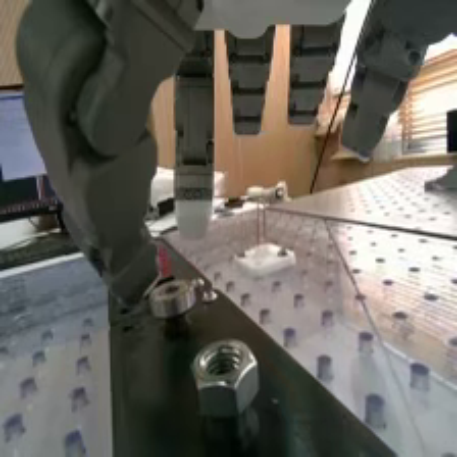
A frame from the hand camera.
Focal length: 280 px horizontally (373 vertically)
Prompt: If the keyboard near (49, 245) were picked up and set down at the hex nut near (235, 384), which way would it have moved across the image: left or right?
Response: right

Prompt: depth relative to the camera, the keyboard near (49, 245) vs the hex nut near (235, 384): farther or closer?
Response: farther

